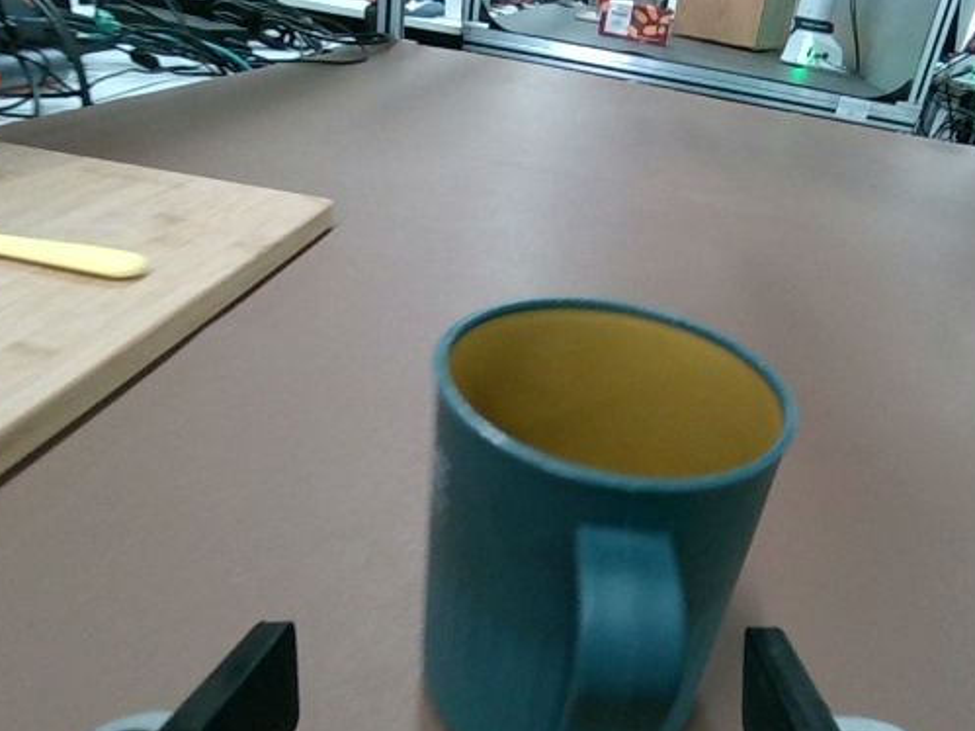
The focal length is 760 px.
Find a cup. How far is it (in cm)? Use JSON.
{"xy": [614, 436], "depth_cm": 21.3}
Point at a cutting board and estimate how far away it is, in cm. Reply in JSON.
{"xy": [38, 343], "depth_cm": 28.4}
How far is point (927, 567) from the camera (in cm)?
27.4
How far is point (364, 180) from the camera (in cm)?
59.0
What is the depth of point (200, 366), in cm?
31.8
